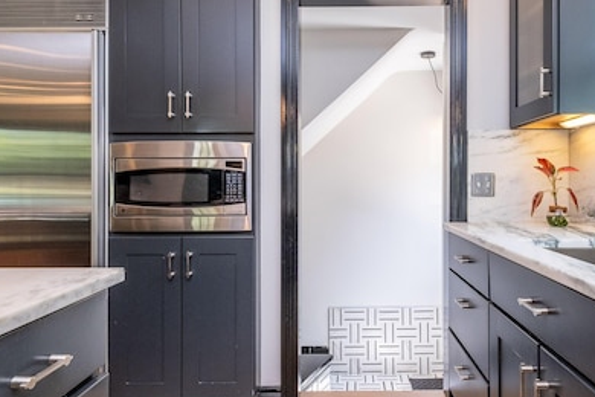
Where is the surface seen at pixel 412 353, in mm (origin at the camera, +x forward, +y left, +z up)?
(4732, -1105, -1466)

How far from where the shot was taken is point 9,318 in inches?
31.8

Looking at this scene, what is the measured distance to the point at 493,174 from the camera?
2.43m

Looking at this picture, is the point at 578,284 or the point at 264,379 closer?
the point at 578,284

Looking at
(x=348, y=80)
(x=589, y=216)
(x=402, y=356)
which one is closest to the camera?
(x=589, y=216)

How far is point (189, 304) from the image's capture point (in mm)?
2406

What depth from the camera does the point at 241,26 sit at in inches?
93.2

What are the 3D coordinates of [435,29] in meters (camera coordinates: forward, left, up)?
(3.60, -1.03, 1.26)

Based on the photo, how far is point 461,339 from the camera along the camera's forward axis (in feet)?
6.99

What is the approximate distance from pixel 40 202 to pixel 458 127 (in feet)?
6.59

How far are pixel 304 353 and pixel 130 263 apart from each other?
2780 mm

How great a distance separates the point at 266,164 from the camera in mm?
2523

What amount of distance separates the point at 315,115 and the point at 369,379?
255 centimetres

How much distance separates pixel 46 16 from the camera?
7.87 feet

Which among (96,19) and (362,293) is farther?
(362,293)

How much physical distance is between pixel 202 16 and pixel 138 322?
1461 millimetres

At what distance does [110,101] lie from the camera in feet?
7.93

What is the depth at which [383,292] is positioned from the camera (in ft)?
15.9

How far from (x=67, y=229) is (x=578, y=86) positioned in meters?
2.27

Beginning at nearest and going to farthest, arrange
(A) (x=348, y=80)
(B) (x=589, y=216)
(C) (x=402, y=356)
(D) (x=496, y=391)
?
(D) (x=496, y=391)
(B) (x=589, y=216)
(A) (x=348, y=80)
(C) (x=402, y=356)

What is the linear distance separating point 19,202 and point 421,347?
3.65 metres

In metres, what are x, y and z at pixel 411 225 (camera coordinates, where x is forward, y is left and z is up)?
(4.83, -1.12, -0.26)

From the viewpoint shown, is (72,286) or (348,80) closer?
(72,286)
